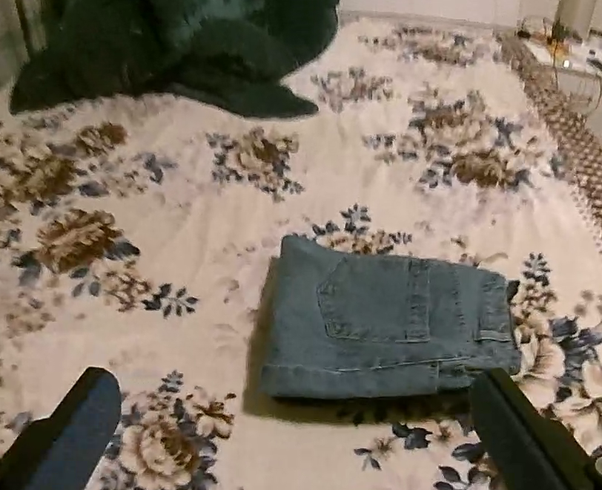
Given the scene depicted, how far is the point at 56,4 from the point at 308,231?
4.769 ft

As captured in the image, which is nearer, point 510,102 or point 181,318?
point 181,318

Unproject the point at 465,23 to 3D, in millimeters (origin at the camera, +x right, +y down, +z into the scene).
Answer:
(646, -857, 1542)

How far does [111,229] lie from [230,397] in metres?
0.39

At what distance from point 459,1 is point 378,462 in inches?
64.19

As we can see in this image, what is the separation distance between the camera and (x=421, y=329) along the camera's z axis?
55.6cm

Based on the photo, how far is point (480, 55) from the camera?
1305 mm

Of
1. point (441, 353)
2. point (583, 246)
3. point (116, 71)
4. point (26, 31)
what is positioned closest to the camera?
point (441, 353)

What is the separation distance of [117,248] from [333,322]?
39.6 cm

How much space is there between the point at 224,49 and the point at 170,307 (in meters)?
0.67

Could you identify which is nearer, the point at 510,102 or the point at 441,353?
the point at 441,353

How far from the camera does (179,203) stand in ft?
2.66

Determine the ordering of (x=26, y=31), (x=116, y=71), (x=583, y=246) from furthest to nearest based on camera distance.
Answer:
(x=26, y=31) > (x=116, y=71) > (x=583, y=246)

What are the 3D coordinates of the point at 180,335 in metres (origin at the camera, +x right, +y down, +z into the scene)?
(-0.172, 0.129, 0.627)

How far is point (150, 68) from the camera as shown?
102.1 cm

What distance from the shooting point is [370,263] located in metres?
0.65

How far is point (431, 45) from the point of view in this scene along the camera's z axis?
1.34 metres

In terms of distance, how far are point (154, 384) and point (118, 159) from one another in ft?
1.72

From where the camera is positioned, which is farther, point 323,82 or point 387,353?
point 323,82

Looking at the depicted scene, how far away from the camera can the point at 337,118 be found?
1016mm

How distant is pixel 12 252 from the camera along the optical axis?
0.71 metres

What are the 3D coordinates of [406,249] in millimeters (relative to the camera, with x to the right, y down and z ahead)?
(178, 8, 754)

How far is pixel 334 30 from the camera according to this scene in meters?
1.36
